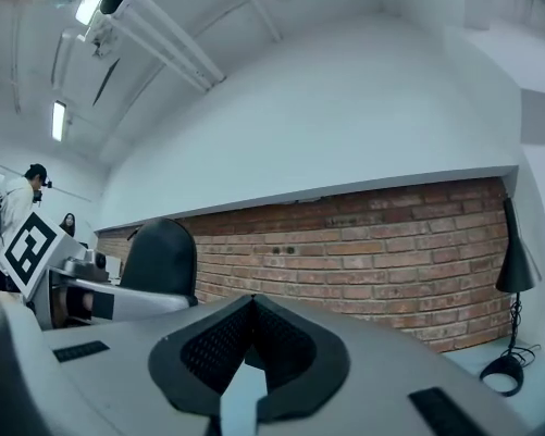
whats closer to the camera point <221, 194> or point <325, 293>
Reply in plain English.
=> Weighing point <221, 194> against point <325, 293> for camera distance, the nearer is point <325, 293>.
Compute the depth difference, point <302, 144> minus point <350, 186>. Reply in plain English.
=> Depth-wise, point <302, 144> exceeds point <350, 186> by 0.133 m.
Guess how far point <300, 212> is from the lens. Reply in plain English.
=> The estimated depth of point <300, 212> from the camera is 0.801 m.
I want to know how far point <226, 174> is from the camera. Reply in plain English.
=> By my estimate, point <226, 174> is 0.954 m from the camera.
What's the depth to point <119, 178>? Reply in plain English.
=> From where the picture was taken, point <119, 178> is about 2.094 m away.
